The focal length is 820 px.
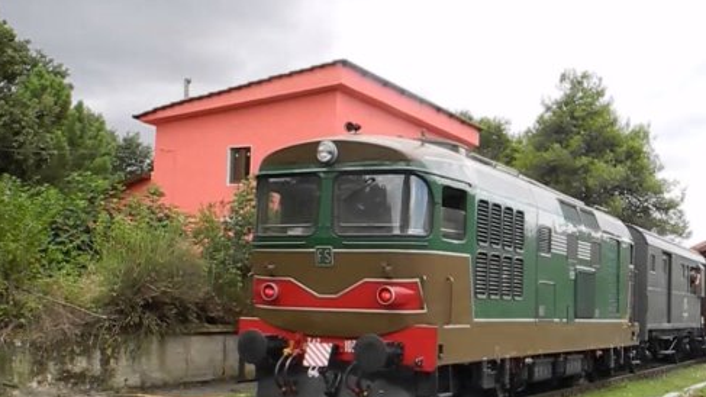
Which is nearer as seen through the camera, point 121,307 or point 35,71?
point 121,307

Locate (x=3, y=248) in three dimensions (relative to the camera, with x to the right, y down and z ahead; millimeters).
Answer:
(-4733, 683, 11250)

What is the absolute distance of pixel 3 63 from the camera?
2320cm

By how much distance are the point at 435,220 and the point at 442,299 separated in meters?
0.89

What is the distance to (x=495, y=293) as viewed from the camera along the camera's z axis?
1021cm

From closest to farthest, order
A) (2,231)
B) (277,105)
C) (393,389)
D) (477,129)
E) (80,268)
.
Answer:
(393,389), (2,231), (80,268), (277,105), (477,129)

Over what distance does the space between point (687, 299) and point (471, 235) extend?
14.3m

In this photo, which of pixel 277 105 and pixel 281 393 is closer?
pixel 281 393

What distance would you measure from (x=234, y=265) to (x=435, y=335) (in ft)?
21.8

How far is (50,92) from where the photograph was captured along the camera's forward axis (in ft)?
93.6

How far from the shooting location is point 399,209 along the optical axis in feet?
29.9

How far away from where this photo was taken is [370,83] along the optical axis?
20.0m

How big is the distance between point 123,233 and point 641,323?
419 inches

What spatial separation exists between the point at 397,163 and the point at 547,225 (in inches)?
147

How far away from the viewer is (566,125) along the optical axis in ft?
115

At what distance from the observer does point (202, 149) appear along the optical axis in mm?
21514

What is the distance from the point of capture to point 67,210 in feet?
47.9

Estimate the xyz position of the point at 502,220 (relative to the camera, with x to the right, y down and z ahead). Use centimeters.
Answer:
(193, 29, 1048)

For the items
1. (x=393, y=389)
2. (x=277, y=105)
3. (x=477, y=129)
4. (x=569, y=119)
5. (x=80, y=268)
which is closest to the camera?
(x=393, y=389)

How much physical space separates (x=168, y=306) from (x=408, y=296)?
571cm

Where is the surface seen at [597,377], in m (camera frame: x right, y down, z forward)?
(5.04, 3.68, 16.48)

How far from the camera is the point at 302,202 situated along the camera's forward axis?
9813 mm
